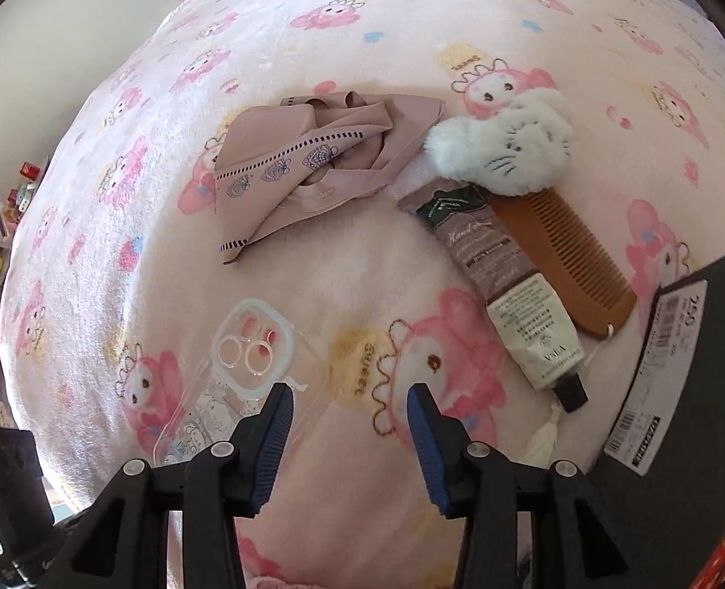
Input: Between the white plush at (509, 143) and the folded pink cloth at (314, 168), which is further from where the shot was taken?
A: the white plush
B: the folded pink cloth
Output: B
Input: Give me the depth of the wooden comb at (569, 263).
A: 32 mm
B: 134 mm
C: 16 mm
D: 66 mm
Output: B
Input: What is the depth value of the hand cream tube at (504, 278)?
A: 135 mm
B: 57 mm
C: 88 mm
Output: A
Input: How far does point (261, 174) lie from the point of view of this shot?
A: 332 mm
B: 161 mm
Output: B
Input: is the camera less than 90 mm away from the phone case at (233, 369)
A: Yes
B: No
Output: B
